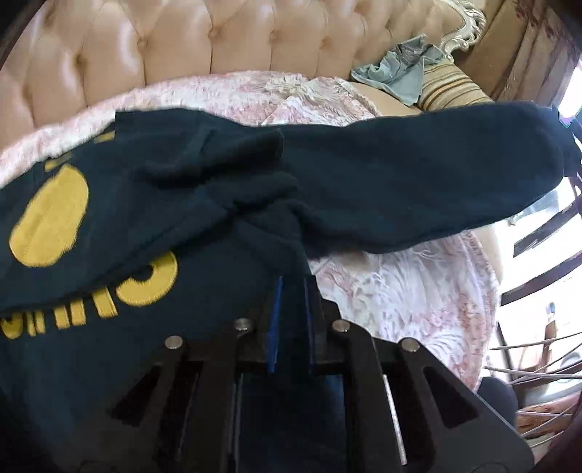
[INFO] farther-by the point at column 435, row 88 vs the point at column 232, row 55: 12.4cm
[INFO] depth of the point at column 270, row 362: 6.4cm
[INFO] the point at column 105, row 302 range from camera: 8.6cm
[INFO] viewer distance to the point at column 245, row 294: 11.0cm
